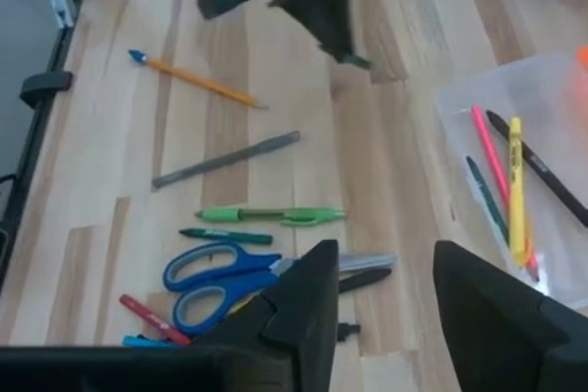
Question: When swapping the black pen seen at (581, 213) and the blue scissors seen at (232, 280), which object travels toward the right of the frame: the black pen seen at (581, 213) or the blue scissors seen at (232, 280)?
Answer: the blue scissors

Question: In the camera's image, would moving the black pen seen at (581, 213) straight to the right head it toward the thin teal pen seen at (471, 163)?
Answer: no

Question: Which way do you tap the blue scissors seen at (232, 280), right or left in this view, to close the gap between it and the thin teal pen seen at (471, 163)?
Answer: right

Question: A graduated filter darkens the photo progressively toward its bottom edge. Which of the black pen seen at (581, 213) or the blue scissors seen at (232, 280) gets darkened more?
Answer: the blue scissors

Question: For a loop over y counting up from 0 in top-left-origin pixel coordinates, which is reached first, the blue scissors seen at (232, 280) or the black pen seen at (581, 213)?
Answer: the black pen

